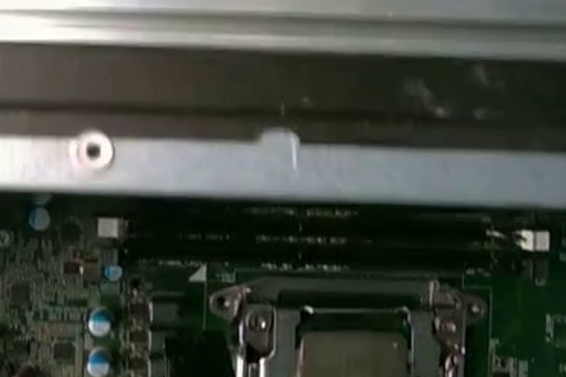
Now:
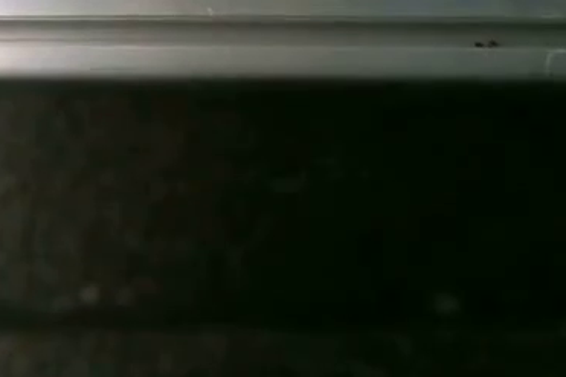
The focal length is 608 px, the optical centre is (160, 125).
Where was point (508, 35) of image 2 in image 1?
out of view
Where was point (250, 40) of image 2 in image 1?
[417, 36]
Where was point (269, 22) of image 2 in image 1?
[430, 22]
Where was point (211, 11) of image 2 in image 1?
[386, 12]
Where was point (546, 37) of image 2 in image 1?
out of view
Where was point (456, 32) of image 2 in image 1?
out of view
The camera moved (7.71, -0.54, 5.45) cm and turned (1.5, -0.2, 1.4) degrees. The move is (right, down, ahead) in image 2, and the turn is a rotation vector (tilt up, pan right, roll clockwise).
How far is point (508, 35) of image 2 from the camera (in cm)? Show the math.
Match in image 1: out of view, so can't triangulate
Depth by eye ≈ 19.8 cm
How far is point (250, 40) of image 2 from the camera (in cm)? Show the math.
Match in image 1: (417, 36)
Lens distortion: small
Without the rotation = (417, 36) rotated by (-1.5, 0.2, -1.4) degrees = (417, 46)
Parallax in x = 417 - 250 = 167 px
Pixels from centre = 417 - 160 = 257 px
Depth = (focal length * move right - pixels from centre * move ahead) / parallax = (608 * 7.71 - 257 * 5.45) / 167 = (4687.68 - 1400.65) / 167 = 3287.03 / 167 = 19.7 cm
